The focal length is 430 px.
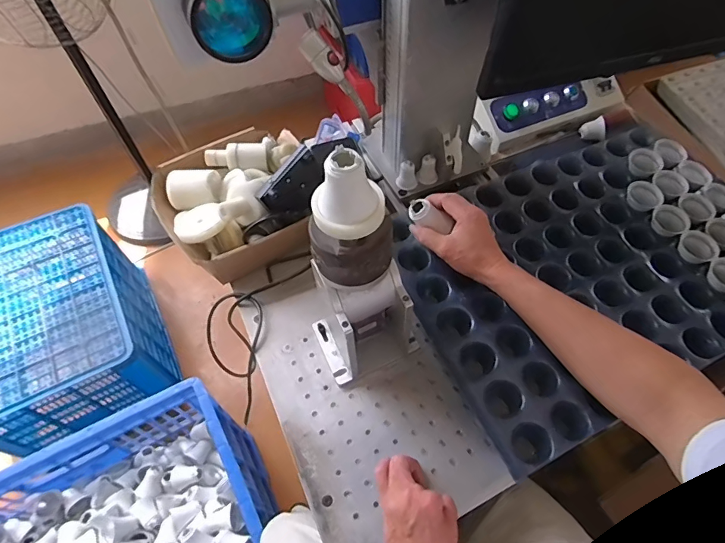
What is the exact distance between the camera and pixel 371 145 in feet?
2.432

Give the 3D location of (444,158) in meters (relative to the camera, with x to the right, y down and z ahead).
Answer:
(0.129, -0.174, 0.652)

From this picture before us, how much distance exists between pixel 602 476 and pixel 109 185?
8.518 feet

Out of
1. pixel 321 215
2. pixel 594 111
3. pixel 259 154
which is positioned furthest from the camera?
pixel 594 111

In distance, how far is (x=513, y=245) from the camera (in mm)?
597

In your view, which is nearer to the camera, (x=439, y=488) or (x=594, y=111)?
(x=439, y=488)

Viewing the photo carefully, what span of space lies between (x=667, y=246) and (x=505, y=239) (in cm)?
23.8

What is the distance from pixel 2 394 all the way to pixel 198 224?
0.865 m

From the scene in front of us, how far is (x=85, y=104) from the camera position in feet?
7.241

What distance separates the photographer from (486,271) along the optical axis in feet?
1.706

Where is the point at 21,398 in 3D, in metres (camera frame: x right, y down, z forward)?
(-0.803, 0.303, 1.098)

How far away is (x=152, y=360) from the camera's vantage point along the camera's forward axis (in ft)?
4.203

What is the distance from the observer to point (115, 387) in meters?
1.189

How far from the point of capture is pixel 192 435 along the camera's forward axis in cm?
108.9

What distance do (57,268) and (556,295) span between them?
4.441 ft

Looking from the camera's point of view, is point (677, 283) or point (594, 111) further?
point (594, 111)

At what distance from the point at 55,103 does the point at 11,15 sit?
1185mm

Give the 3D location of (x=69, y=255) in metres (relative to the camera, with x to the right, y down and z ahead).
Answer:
(-0.833, -0.045, 1.316)

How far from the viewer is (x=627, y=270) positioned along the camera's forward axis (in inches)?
22.74

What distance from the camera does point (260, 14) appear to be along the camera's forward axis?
490 mm

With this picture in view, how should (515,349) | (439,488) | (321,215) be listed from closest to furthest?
1. (321,215)
2. (439,488)
3. (515,349)

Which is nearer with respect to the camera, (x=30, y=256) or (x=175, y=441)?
(x=175, y=441)

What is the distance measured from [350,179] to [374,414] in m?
0.322
